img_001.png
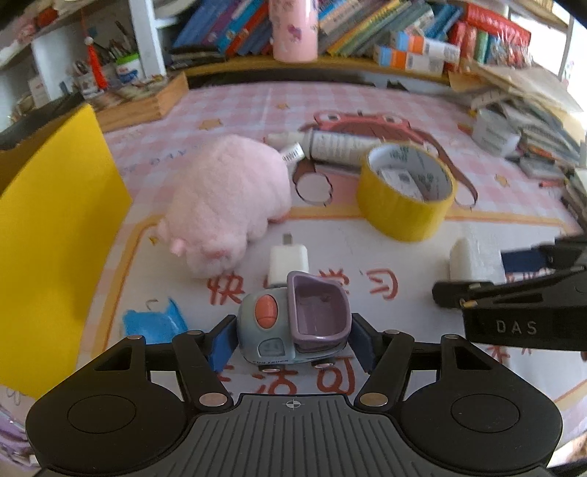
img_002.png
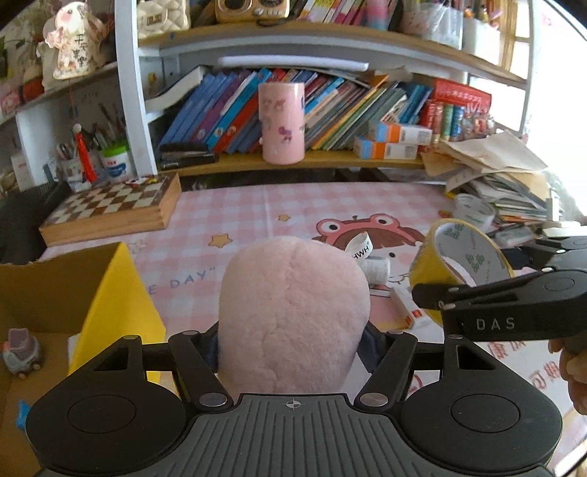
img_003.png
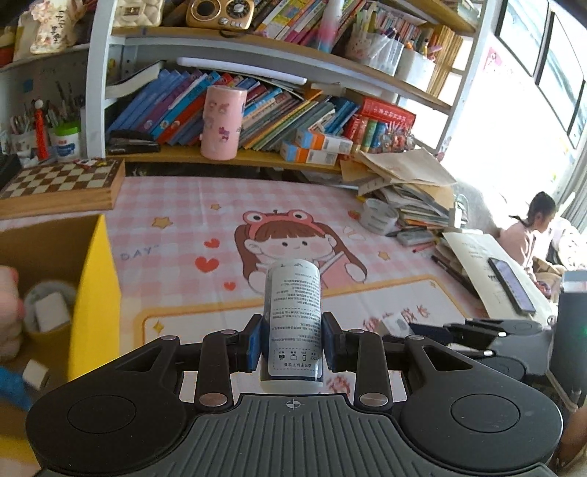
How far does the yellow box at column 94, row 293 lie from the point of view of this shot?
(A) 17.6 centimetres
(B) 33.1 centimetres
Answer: A
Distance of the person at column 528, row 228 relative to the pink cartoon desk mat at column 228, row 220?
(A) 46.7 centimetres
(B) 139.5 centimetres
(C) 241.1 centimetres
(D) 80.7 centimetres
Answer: B
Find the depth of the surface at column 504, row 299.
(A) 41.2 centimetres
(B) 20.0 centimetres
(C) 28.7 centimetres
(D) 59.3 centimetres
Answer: A
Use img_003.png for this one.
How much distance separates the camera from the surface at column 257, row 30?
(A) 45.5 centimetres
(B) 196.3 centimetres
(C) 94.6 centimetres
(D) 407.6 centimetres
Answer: A
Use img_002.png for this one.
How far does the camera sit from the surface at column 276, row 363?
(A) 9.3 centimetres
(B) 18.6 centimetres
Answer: A
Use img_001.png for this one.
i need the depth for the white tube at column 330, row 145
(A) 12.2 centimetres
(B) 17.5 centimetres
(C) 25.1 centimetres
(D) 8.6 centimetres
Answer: C
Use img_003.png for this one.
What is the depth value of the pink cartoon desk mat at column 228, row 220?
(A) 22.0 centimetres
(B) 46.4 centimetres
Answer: B
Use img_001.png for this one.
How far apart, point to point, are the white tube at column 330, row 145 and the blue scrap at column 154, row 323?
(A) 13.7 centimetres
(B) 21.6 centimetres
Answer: B
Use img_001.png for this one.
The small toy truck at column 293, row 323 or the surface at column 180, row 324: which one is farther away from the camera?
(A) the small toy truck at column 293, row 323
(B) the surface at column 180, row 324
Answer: B
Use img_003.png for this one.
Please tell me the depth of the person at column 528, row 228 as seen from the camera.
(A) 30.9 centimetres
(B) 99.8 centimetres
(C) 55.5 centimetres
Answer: B
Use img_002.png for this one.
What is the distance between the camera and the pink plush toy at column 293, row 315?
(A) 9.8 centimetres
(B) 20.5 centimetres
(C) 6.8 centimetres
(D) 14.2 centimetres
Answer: A
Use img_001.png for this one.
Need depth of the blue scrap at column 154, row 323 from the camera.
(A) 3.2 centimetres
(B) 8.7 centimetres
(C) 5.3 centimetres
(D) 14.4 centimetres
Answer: D
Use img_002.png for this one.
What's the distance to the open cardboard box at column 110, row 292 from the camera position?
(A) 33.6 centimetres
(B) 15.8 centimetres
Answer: B
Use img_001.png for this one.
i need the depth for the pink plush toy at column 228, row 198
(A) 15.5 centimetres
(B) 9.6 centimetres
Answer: A
